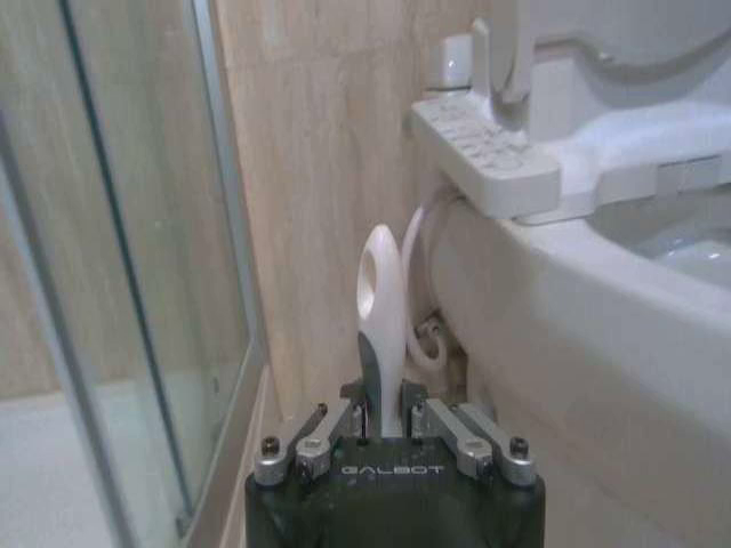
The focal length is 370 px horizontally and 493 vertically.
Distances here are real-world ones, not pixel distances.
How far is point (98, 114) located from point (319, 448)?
389 mm

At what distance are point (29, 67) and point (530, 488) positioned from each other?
17.12 inches

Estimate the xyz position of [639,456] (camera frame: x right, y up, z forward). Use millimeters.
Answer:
(236, -117, 320)

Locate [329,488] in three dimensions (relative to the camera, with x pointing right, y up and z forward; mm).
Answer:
(-12, -51, 119)

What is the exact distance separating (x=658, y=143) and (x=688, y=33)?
0.093 metres

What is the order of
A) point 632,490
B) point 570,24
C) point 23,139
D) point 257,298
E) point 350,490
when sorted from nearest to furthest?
point 350,490 → point 23,139 → point 632,490 → point 570,24 → point 257,298

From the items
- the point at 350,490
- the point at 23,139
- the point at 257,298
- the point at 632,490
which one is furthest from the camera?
the point at 257,298

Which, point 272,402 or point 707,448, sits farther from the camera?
point 272,402

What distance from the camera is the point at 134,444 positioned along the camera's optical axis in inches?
15.23

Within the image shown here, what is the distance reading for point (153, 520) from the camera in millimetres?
410

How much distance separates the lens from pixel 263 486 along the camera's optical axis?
0.395ft

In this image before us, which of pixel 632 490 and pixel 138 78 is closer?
pixel 632 490

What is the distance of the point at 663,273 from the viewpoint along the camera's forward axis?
297 millimetres

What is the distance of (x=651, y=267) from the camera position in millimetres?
306

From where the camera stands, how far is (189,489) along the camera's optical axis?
47.0cm

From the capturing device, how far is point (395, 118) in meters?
0.746

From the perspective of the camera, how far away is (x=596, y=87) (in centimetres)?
45.2

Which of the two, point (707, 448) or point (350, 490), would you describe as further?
point (707, 448)

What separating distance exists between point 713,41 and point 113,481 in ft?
2.457

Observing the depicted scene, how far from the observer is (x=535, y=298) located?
390mm

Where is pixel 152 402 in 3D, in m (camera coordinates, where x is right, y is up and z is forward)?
(-0.232, -0.101, 0.398)

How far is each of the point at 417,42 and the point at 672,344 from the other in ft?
1.999

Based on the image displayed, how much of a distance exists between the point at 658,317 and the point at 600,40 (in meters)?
0.280
